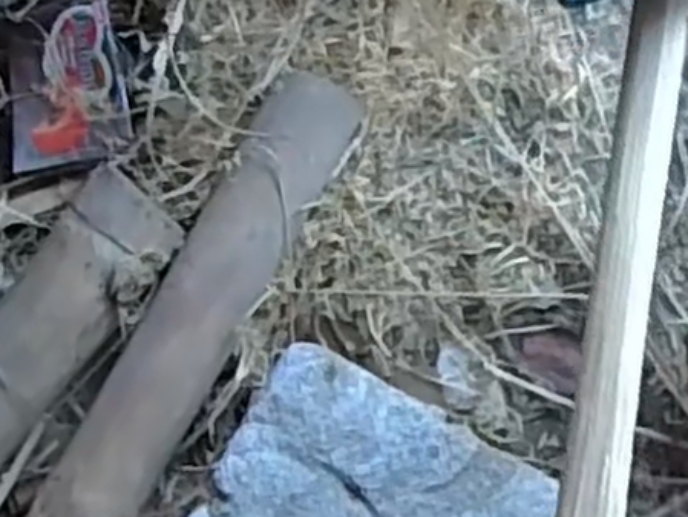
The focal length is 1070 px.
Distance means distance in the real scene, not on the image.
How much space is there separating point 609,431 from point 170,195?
316 millimetres

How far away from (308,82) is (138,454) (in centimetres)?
19.2

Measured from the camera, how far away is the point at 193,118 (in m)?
0.532

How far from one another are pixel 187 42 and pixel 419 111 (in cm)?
12.0

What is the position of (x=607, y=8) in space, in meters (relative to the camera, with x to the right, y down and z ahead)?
(0.128, -0.122, 0.528)

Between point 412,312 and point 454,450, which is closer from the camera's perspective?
point 454,450

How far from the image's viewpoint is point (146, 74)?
1.702ft

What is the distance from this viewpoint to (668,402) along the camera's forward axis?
518 millimetres

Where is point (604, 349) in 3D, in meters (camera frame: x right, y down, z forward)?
(0.063, 0.022, 0.268)

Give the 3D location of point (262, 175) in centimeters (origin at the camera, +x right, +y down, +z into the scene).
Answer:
(-3.8, -3.9, 50.3)

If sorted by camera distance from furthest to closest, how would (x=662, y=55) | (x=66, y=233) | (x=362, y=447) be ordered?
(x=66, y=233) > (x=362, y=447) > (x=662, y=55)

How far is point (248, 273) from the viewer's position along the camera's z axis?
50.5 centimetres

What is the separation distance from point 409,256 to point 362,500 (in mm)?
147

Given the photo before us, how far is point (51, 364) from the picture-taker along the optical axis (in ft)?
1.656

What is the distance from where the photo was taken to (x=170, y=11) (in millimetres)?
524

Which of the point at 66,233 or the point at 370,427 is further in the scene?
the point at 66,233

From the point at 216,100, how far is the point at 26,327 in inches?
5.69

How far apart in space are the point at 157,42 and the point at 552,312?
9.22 inches

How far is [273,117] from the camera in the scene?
50.7 cm

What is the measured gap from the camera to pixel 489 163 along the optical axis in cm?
53.1

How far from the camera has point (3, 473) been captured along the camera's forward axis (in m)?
0.528

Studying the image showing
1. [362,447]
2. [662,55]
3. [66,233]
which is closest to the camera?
[662,55]

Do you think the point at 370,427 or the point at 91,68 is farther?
the point at 91,68
